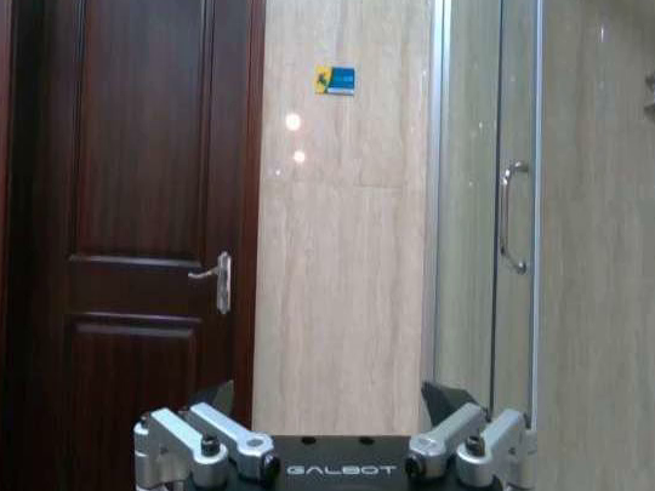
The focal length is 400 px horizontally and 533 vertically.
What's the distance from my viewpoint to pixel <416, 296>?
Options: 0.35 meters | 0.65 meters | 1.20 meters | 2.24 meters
1.20 meters
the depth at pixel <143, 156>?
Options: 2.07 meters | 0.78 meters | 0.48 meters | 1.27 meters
1.27 meters
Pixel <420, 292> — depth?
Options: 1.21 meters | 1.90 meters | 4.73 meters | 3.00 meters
1.21 meters
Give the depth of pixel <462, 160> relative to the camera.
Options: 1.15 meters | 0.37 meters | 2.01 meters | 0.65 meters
1.15 meters
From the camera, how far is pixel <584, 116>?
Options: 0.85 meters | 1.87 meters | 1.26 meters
1.26 meters
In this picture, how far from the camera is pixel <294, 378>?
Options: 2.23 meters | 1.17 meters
1.17 meters
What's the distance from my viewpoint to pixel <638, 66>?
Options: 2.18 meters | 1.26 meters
1.26 meters
